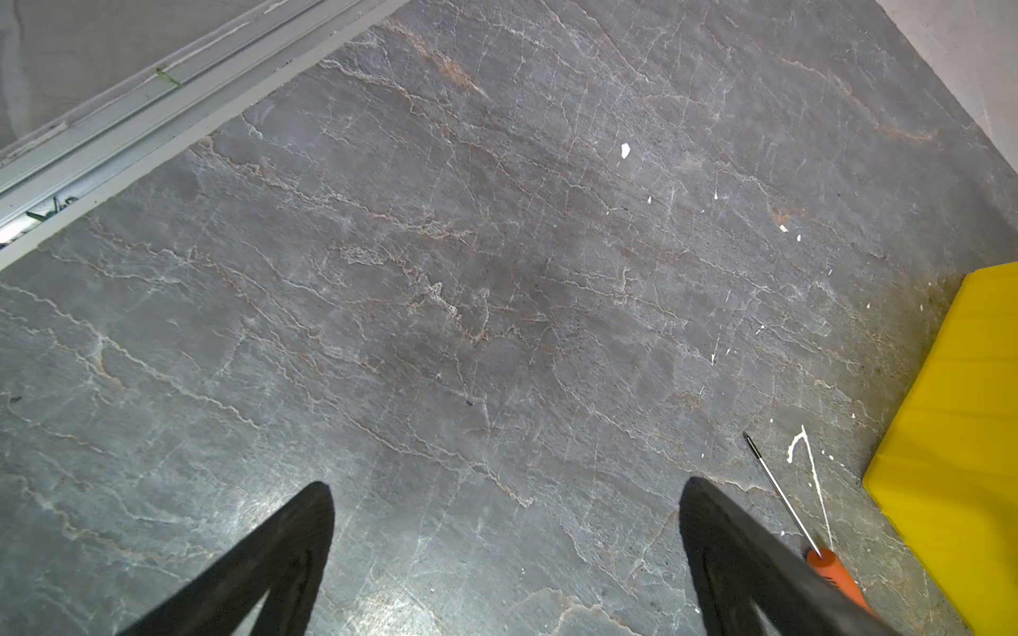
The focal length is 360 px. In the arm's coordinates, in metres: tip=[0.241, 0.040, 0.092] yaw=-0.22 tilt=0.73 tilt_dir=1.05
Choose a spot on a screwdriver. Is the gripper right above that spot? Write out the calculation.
Screwdriver: pixel (822, 559)
Going straight down, the gripper lands at: (461, 457)
Gap right in the image ≈ 0.217 m
Gap up in the image ≈ -0.065 m
Image right, in the arm's axes = (cos(yaw), sin(yaw)) = (cos(-0.22), sin(-0.22)) = (0.976, -0.218)
Image up, in the arm's axes = (-sin(yaw), cos(yaw)) = (0.218, 0.976)
Move = gap right × image right + gap up × image up = 0.217 × (0.976, -0.218) + (-0.065) × (0.218, 0.976) = (0.198, -0.111) m
Goal = tip + move = (0.241, 0.040) + (0.198, -0.111) = (0.439, -0.071) m
Length of the move = √(0.198² + (-0.111)²) = 0.227 m
Lined up (within 0.02 m)? 0.227 ≥ 0.02, so no
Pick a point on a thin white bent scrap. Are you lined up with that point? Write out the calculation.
Thin white bent scrap: pixel (800, 435)
Going straight down, the gripper lands at: (461, 457)
Gap right in the image ≈ 0.216 m
Gap up in the image ≈ 0.002 m
Image right, in the arm's axes = (cos(yaw), sin(yaw)) = (cos(-0.22), sin(-0.22)) = (0.976, -0.218)
Image up, in the arm's axes = (-sin(yaw), cos(yaw)) = (0.218, 0.976)
Move = gap right × image right + gap up × image up = 0.216 × (0.976, -0.218) + 0.002 × (0.218, 0.976) = (0.211, -0.045) m
Goal = tip + move = (0.241, 0.040) + (0.211, -0.045) = (0.452, -0.005) m
Length of the move = √(0.211² + (-0.045)²) = 0.216 m
Lined up (within 0.02 m)? 0.216 ≥ 0.02, so no
